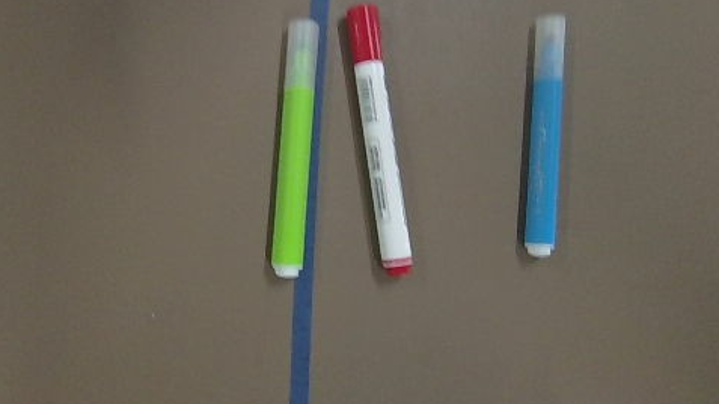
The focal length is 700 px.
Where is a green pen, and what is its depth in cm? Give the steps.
Location: (303, 30)
Edge pixels: (285, 278), (304, 19)
Size in the image = √((304 - 285)² + (278 - 19)²) = 260 px
True size ≈ 13.4 cm
Distance from the camera = focal length · true size / size in the image = 700 · 13.4 / 260 = 36.1 cm
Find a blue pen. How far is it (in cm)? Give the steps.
Location: (550, 24)
Edge pixels: (539, 257), (551, 16)
Size in the image = √((551 - 539)² + (257 - 16)²) = 241 px
True size ≈ 13.1 cm
Distance from the camera = focal length · true size / size in the image = 700 · 13.1 / 241 = 38.0 cm
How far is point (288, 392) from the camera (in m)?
0.36
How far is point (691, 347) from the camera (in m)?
0.40
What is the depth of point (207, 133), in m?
0.36
